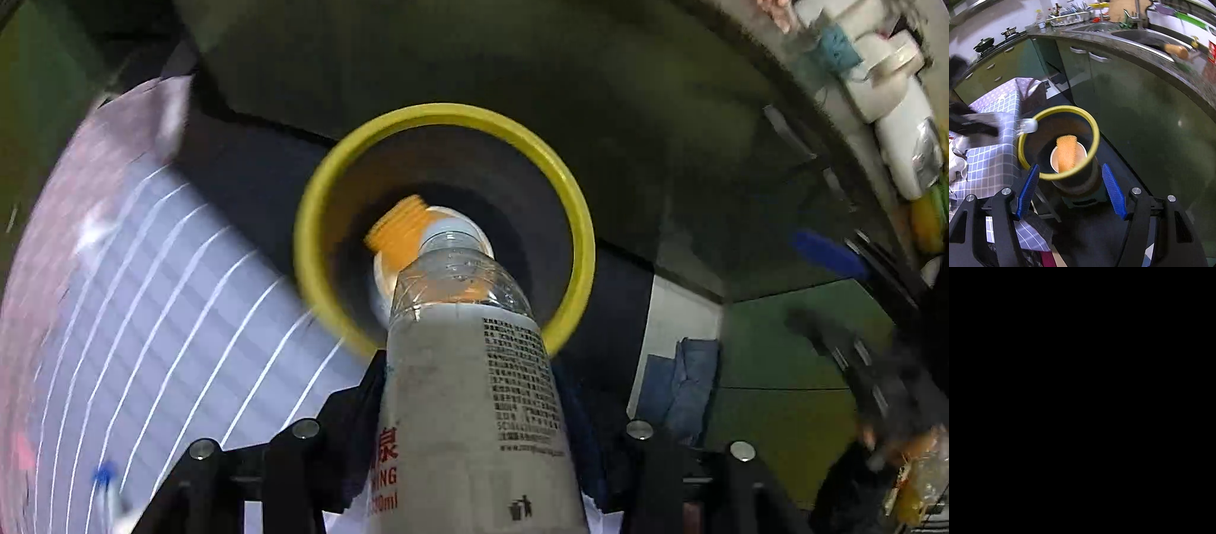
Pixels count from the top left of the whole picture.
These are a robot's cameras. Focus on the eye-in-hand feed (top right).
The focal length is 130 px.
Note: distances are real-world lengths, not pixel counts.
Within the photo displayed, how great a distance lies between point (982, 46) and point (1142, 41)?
6.038 feet

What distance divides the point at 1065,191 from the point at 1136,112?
1.449 ft

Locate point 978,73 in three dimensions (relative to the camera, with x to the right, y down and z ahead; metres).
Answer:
(-1.320, -0.793, 1.131)

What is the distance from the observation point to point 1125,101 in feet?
1.686

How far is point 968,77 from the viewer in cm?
106.5

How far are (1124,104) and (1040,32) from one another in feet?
3.728

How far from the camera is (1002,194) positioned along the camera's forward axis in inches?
2.58

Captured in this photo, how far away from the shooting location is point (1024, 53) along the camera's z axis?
1.334m

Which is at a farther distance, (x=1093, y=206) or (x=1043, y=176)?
(x=1093, y=206)

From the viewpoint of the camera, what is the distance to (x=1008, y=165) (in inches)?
10.35

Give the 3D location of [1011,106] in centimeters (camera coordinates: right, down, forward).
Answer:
(-23.9, -9.4, 38.3)

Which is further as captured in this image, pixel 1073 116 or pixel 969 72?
pixel 969 72

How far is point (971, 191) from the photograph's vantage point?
0.222 metres

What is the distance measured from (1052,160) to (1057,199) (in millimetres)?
542

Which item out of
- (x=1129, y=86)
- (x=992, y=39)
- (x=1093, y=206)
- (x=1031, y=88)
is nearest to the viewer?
(x=1129, y=86)

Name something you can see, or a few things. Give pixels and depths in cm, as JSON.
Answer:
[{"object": "purple checked cloth", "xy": [992, 164], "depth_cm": 26.4}, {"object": "white paper cup", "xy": [1081, 149], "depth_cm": 46.3}, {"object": "sink", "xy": [1144, 38], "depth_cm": 39.4}]

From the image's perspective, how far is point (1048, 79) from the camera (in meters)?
1.752

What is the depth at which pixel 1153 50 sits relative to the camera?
1.017 ft
